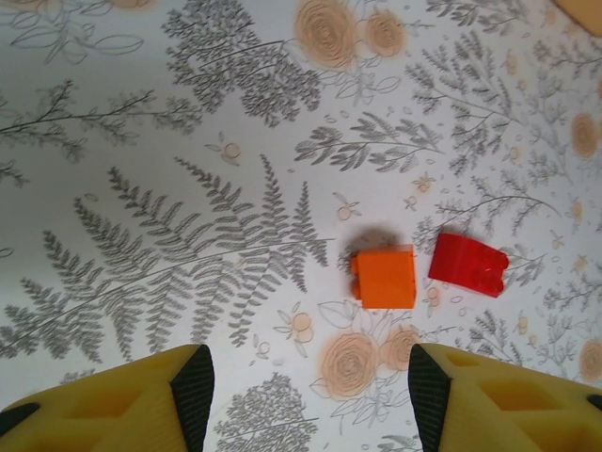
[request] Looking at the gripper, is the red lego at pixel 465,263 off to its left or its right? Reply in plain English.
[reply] From the hand's current position, the red lego at pixel 465,263 is to the right.
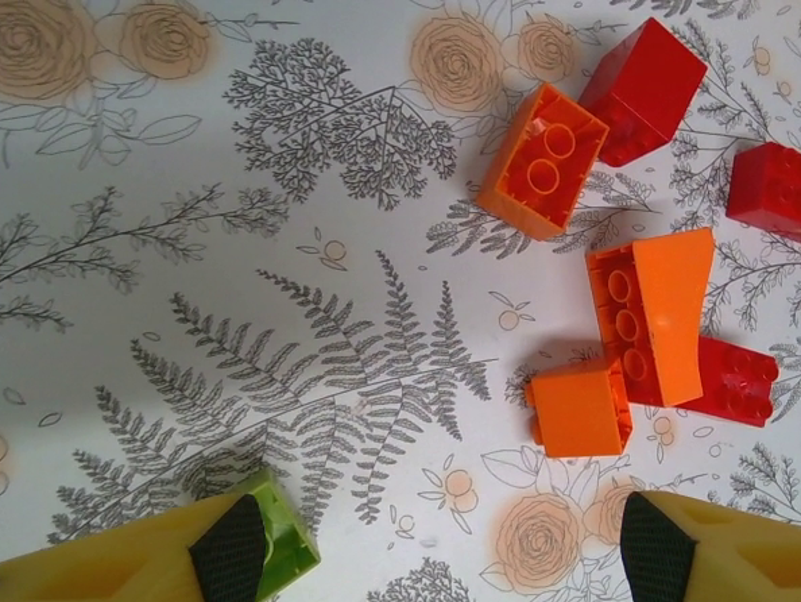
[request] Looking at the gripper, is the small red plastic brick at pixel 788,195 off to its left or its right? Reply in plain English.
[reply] From the hand's current position, the small red plastic brick at pixel 788,195 is to the right.
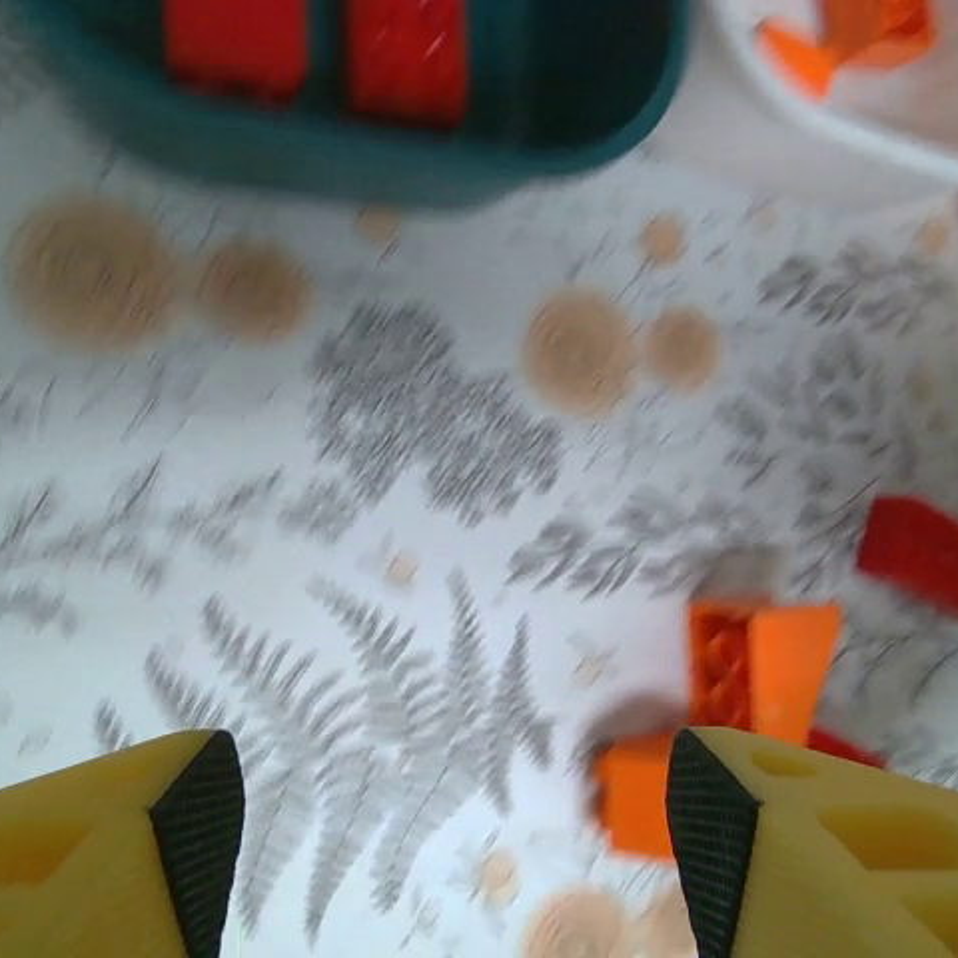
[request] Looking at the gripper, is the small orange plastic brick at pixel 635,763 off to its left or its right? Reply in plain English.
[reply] From the hand's current position, the small orange plastic brick at pixel 635,763 is to the right.
